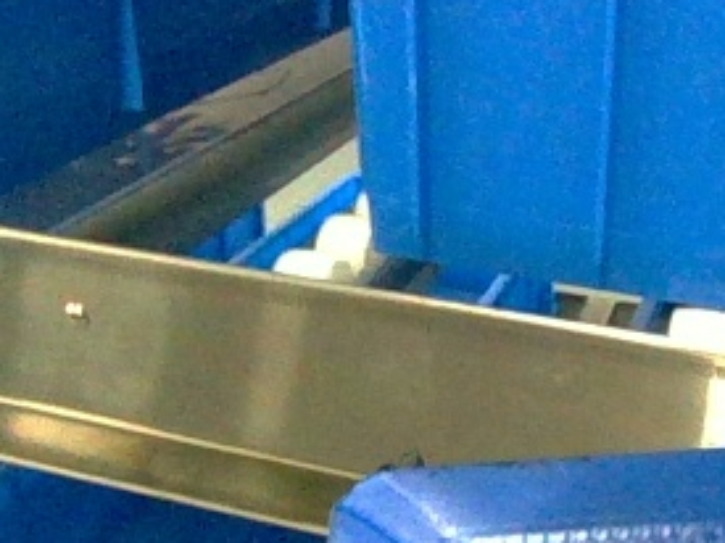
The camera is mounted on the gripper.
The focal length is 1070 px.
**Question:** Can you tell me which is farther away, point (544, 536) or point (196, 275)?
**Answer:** point (196, 275)

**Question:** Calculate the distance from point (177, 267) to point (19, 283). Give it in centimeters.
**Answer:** 6.5cm

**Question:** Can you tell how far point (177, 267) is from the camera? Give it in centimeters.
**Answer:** 37.5cm

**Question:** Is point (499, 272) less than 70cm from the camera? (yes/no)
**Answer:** yes

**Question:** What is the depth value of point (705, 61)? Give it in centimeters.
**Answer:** 31.6cm

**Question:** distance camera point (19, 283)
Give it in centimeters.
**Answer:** 40.4cm

